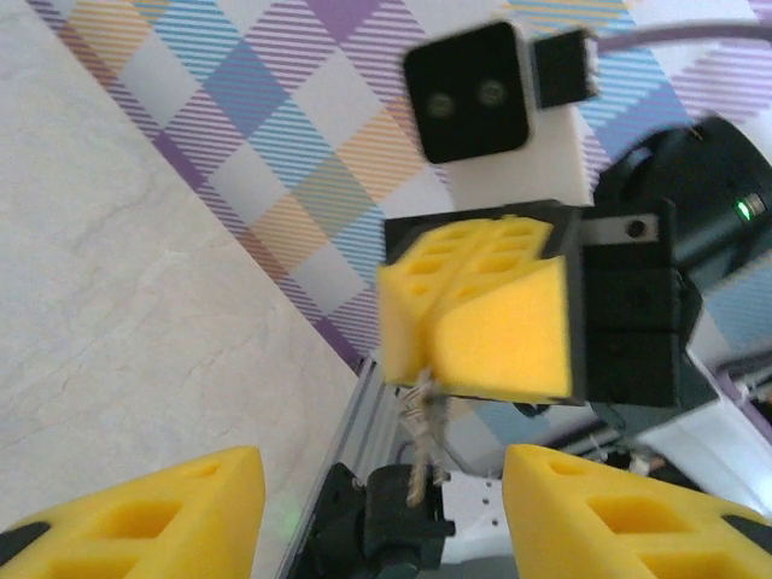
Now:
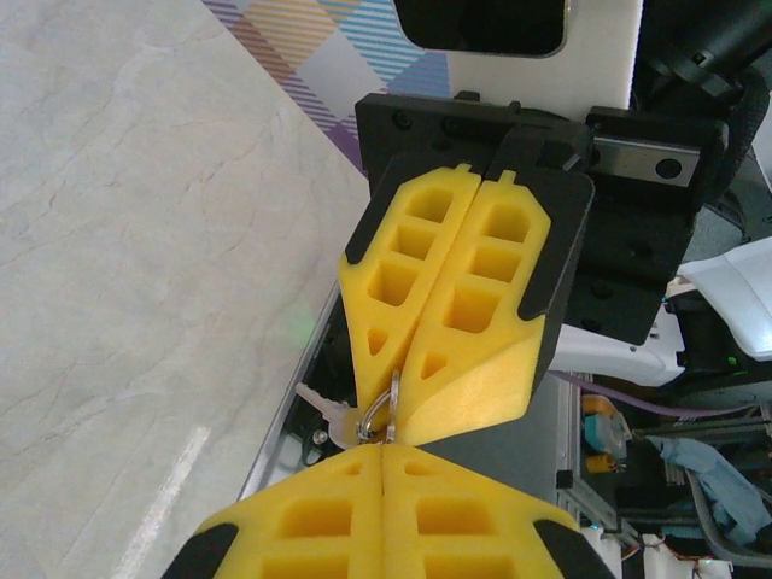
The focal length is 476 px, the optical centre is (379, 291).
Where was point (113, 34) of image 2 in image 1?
[144, 242]
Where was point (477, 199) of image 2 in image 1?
moved
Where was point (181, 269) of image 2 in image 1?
[175, 453]
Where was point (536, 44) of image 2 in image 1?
moved
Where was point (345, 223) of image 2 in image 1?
[330, 409]
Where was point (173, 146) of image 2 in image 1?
[181, 335]
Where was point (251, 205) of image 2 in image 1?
[245, 390]
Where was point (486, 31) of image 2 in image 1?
moved
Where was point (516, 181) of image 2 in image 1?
moved
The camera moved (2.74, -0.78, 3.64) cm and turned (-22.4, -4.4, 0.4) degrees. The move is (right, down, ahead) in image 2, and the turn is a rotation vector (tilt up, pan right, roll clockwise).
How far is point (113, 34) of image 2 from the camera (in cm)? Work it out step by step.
In image 1: (144, 242)
Lens distortion: small
Corrected for the turn = (144, 242) rotated by (22.4, 4.4, -0.4) degrees = (161, 43)
Parallax in x = 161 − 113 = 48 px
Pixels from centre = 161 − 379 = -218 px
Depth = (focal length × move right − pixels from centre × move ahead) ÷ parallax = (476 × 2.74 − (-218) × 3.64) ÷ 48 = (1304.24 − (-793.52)) ÷ 48 = 2097.76 ÷ 48 = 43.7 cm
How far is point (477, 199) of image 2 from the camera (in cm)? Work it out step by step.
In image 1: it moved, so can't triangulate
Estimated depth ≈ 11.8 cm
